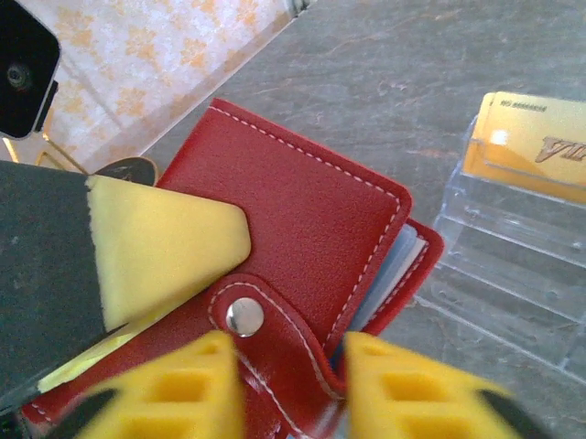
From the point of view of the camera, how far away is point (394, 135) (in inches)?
15.54

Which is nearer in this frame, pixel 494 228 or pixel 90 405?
pixel 90 405

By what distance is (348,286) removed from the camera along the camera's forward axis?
0.296 feet

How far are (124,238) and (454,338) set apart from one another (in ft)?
0.80

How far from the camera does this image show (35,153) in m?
0.37

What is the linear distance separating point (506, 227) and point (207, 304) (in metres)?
0.28

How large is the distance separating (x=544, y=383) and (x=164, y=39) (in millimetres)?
656

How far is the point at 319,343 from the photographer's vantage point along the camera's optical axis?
88 mm

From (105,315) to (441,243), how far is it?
87 mm

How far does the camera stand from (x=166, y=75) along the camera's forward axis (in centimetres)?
61.2

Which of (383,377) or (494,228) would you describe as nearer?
(383,377)

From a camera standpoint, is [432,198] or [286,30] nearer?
[432,198]

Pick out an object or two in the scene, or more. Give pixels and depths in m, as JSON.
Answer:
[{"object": "cover", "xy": [302, 197], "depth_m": 0.095}]

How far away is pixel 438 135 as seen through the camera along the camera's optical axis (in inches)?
14.76

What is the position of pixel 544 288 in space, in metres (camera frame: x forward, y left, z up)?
(0.254, -0.177, -0.052)

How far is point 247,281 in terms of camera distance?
93 millimetres

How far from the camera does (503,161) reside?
235 mm

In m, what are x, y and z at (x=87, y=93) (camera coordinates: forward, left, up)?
(0.535, 0.315, 0.185)
